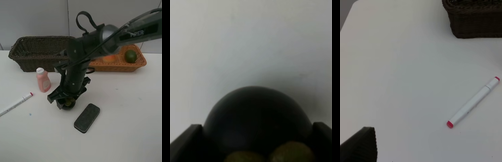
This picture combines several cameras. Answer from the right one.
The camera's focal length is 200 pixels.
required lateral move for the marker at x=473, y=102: Right.
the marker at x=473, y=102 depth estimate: 38 centimeters.
